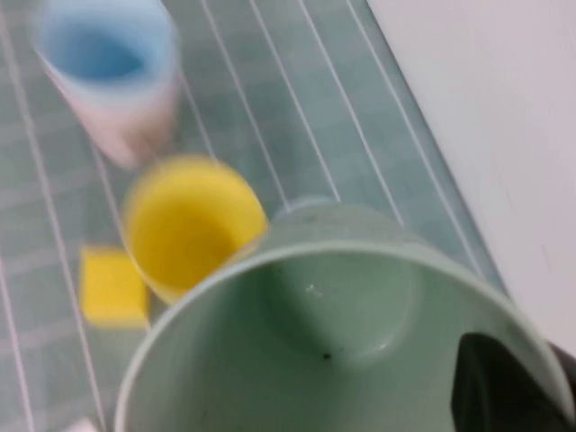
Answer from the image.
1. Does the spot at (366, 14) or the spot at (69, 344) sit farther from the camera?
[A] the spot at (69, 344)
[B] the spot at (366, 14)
B
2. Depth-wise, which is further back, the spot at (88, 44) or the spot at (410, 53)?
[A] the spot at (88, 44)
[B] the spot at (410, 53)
B
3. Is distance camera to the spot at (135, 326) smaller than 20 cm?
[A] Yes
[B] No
B
